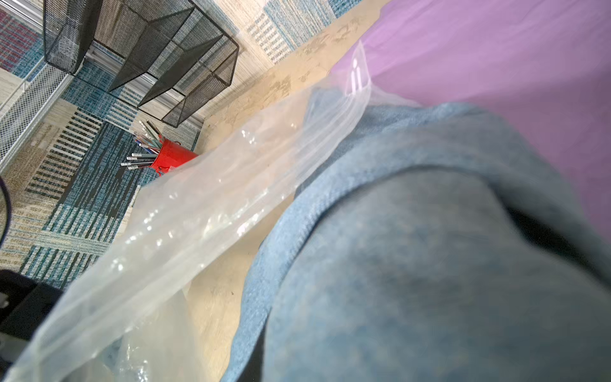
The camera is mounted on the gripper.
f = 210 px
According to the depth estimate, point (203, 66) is 24.8 inches from the camera.
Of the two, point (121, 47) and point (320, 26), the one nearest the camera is point (320, 26).
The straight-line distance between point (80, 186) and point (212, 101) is 17.7 inches.
